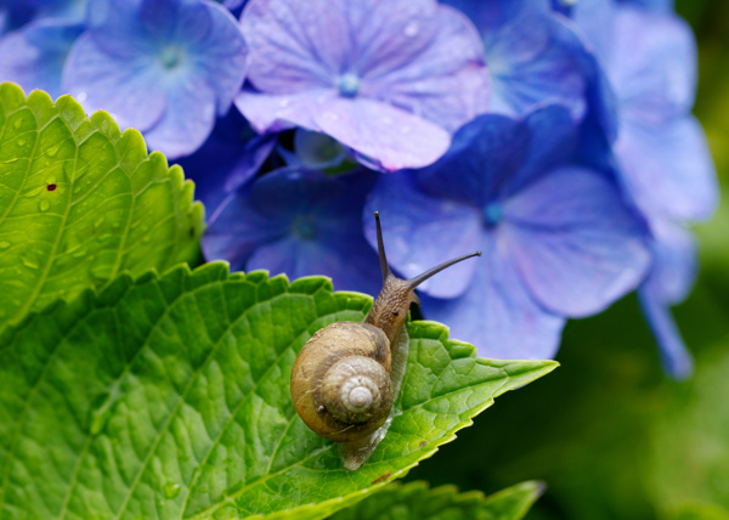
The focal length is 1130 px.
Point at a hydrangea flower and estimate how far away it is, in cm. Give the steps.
Position in the image: (514, 232)
Edges: (378, 184), (638, 281)
Size in the image = √((638 - 378)² + (281 - 184)²) = 278 px
True size ≈ 3.5 cm
Distance from the camera = focal length · true size / size in the image = 1130 · 3.5 / 278 = 14.2 cm
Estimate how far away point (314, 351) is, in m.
0.119
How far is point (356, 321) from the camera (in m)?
0.124
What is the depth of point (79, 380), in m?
0.124
